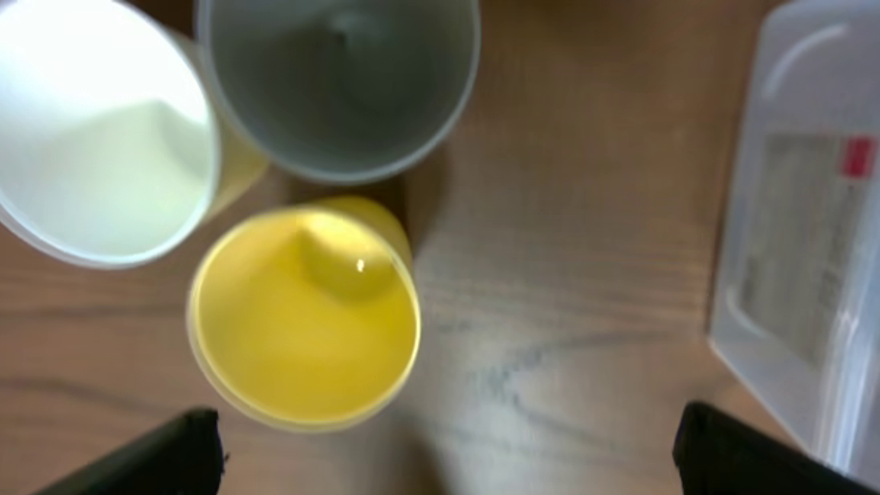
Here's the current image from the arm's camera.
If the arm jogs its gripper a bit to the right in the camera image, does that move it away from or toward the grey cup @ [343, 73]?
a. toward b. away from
b
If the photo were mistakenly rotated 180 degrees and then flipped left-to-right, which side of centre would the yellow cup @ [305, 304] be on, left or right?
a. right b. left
b
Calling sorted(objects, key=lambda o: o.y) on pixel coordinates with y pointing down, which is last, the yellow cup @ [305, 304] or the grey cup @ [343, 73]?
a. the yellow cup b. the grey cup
a
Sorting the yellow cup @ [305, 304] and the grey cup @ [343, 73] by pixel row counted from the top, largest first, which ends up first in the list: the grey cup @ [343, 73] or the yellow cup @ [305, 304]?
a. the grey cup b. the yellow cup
b
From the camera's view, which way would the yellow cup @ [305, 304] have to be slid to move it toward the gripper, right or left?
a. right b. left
a
